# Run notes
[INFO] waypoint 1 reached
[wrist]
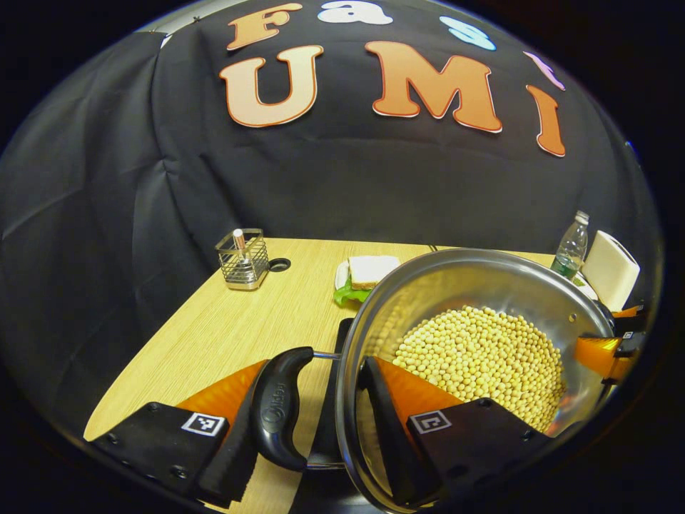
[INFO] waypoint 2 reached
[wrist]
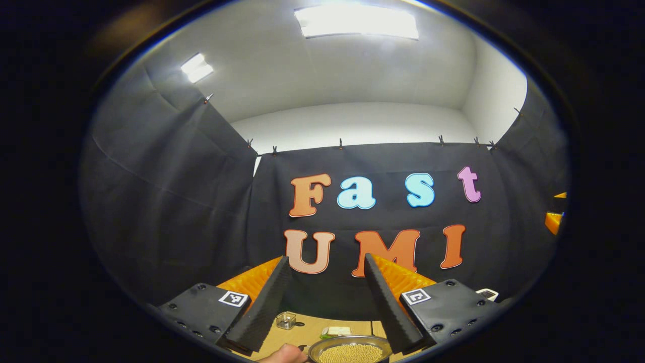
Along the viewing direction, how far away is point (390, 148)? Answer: 101 centimetres
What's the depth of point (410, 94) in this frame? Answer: 193 centimetres
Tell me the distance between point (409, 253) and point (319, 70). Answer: 253 centimetres
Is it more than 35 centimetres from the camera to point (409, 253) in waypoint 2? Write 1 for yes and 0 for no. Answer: 1
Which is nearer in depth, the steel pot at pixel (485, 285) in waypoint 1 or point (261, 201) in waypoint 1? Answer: The steel pot at pixel (485, 285) in waypoint 1
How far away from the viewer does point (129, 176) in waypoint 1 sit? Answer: 39 centimetres
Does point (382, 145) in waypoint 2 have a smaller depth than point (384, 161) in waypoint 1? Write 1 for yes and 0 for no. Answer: 0
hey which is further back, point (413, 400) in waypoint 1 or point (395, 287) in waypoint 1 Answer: Point (395, 287) in waypoint 1
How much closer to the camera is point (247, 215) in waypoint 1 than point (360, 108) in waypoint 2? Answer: 151 centimetres
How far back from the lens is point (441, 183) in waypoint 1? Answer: 51 centimetres
